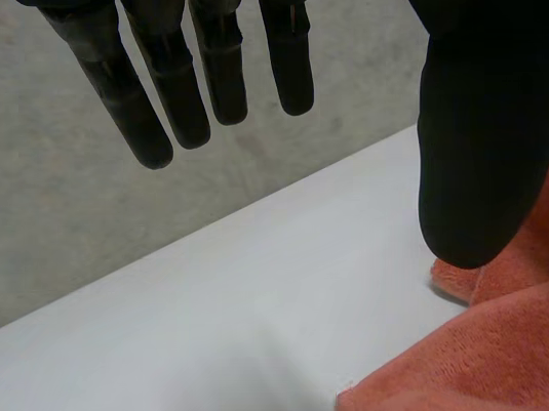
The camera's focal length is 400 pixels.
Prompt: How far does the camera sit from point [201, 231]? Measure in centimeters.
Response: 71.7

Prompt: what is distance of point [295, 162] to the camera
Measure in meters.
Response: 0.782

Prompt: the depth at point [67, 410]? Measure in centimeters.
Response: 37.8

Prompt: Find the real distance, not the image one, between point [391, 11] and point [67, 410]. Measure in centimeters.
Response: 83.7

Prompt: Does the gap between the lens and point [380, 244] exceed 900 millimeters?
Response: Nope

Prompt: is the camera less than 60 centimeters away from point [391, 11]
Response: Nope

